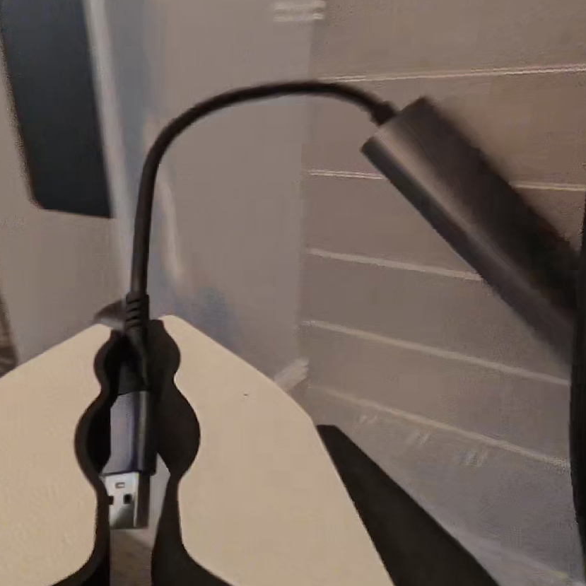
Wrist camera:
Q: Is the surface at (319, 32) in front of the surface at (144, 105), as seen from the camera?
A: yes
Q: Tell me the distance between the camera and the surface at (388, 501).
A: approximately 0.085 m
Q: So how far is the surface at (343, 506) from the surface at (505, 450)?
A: approximately 0.197 m
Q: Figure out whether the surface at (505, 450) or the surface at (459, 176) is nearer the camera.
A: the surface at (459, 176)
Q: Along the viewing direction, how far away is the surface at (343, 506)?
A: approximately 0.082 m
